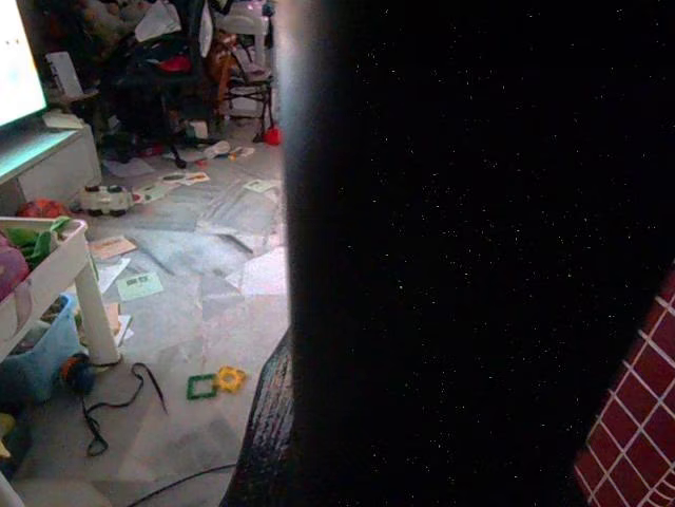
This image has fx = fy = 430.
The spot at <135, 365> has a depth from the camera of 1135 mm.
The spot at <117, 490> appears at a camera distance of 862 mm.
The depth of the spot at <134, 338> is 1217 mm.
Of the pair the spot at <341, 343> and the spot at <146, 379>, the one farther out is the spot at <146, 379>.
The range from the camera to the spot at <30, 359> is 947 mm.
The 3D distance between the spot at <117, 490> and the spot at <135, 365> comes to 338 mm.
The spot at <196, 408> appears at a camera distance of 1038 mm.
